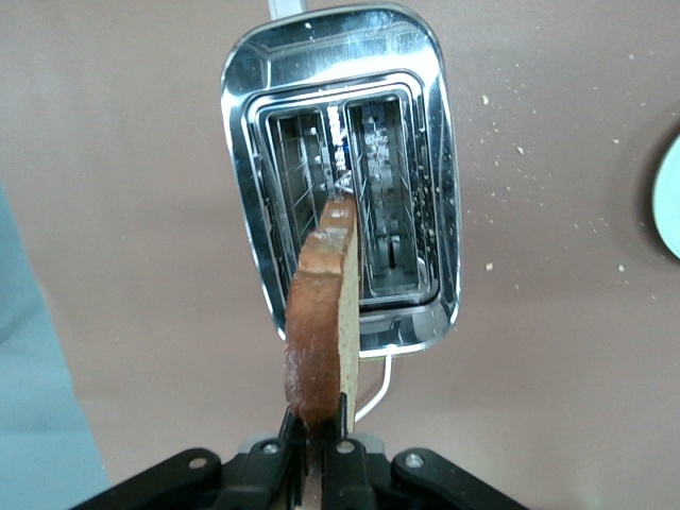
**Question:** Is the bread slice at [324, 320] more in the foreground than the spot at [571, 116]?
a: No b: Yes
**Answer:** b

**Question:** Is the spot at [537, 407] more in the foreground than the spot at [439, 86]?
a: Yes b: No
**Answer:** b

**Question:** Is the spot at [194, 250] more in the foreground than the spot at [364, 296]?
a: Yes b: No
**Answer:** b

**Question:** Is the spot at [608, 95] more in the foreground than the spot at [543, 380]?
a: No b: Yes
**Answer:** b

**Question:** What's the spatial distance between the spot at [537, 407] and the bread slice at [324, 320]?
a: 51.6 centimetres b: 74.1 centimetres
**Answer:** a

